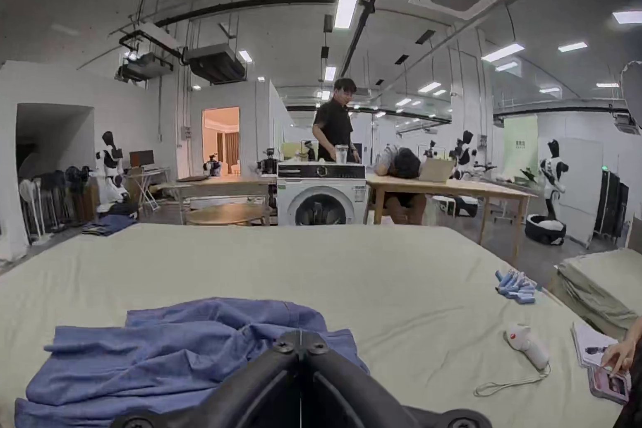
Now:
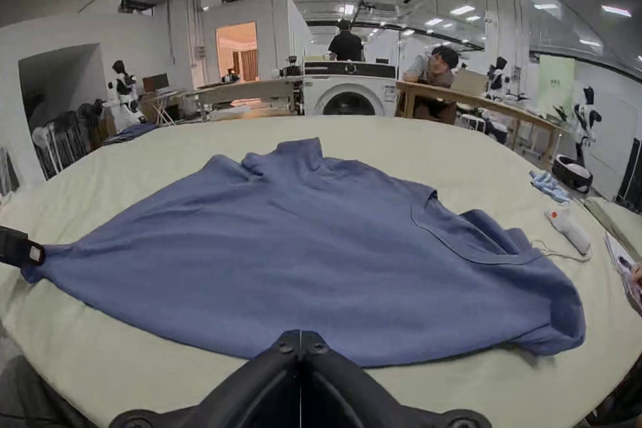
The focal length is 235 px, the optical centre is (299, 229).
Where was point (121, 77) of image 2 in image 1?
[109, 149]
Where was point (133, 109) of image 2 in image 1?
[117, 184]
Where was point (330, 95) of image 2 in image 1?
[302, 198]
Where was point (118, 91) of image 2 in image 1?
[104, 163]
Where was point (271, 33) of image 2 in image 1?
[254, 118]
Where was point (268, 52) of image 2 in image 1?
[249, 136]
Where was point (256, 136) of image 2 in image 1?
[227, 258]
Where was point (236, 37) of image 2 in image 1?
[221, 119]
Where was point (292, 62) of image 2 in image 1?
[270, 154]
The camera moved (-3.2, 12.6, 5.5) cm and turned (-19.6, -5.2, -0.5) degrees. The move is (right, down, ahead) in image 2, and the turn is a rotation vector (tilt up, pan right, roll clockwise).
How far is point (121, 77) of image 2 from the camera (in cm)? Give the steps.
Match in image 1: (109, 149)
Lens distortion: too large to triangulate
Estimated depth ≈ 240.6 cm
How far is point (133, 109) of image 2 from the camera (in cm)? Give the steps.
Match in image 1: (117, 184)
Lens distortion: too large to triangulate
Estimated depth ≈ 282.2 cm
